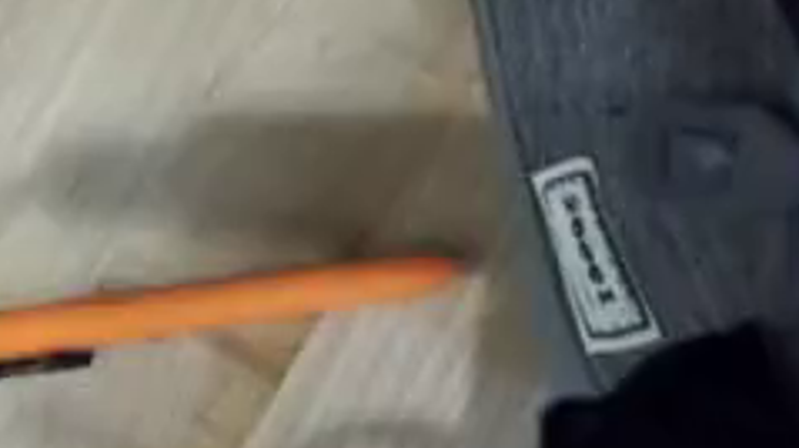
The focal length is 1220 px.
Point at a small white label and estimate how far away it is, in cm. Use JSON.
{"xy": [610, 312], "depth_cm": 20.7}
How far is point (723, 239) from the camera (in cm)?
19.1
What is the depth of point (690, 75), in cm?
19.2
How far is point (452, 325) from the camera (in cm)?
27.3
